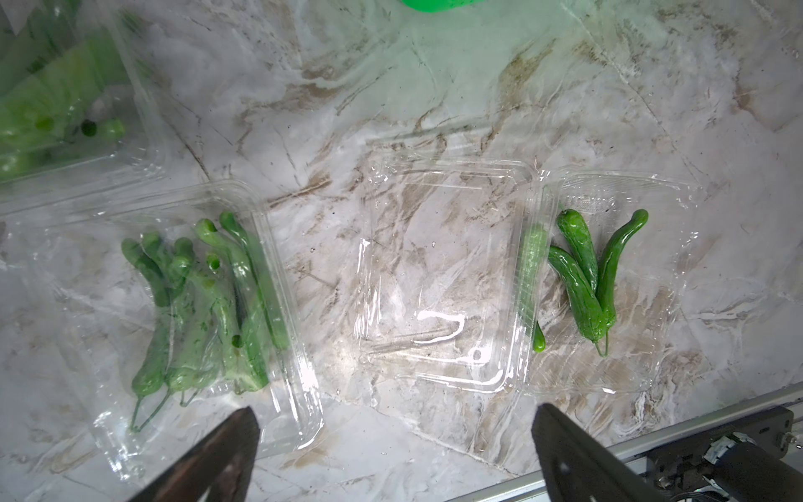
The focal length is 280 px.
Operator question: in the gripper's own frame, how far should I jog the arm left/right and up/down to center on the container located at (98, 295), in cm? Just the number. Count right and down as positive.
(-22.9, 3.2)
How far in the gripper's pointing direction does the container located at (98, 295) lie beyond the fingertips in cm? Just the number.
11.9
